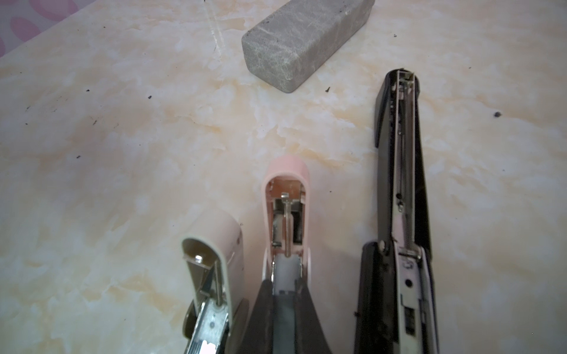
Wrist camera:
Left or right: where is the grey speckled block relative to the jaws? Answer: Right, as far as I can tell.
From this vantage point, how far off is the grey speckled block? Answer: Estimated at 0.183 m.
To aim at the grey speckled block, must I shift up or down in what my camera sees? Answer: Up.
